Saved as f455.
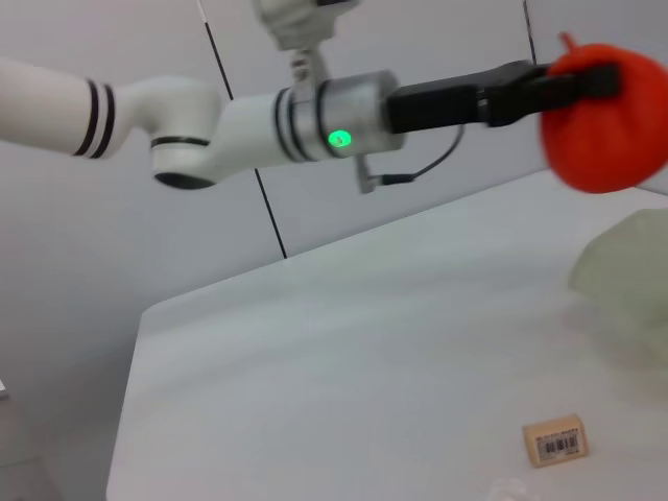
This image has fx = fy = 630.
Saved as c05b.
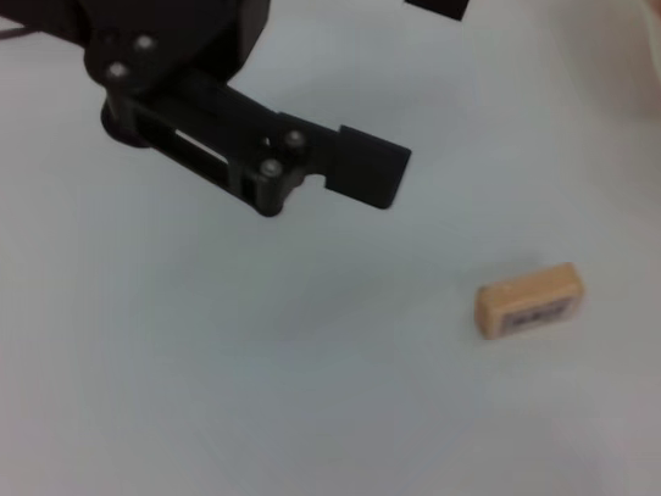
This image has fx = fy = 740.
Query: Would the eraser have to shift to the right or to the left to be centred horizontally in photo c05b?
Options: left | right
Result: left
